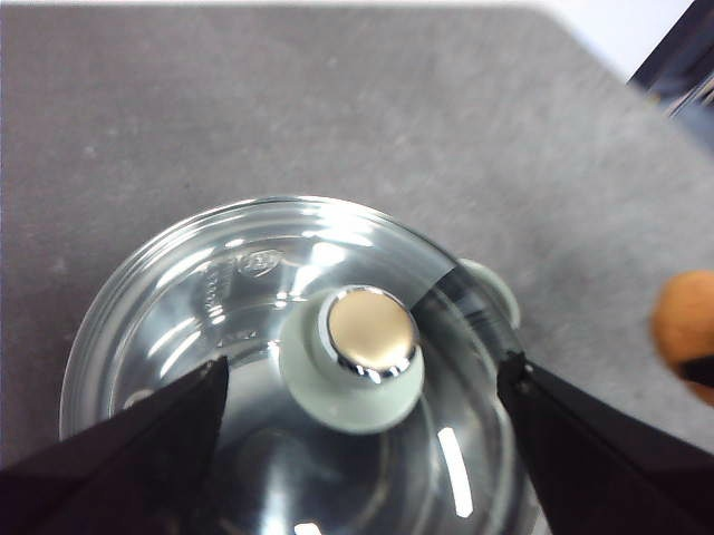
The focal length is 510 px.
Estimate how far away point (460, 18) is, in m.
0.86
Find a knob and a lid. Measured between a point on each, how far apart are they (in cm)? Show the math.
Knob: pixel (357, 354), depth ≈ 21.0 cm
Lid: pixel (280, 357), depth ≈ 23.2 cm
Gap in the image plane ≈ 3.6 cm
Depth gap = 23.2 - 21.0 = 2.2 cm
Total distance = sqrt(gap in the image plane^2 + depth gap^2) = sqrt(3.6^2 + 2.2^2) = 4.2 cm
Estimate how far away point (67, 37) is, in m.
0.54
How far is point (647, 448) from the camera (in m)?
0.08
